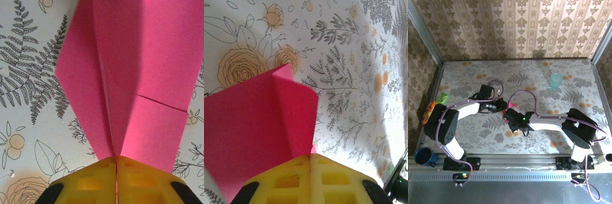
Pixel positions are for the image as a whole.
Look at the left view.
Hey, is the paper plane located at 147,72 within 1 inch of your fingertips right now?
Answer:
no
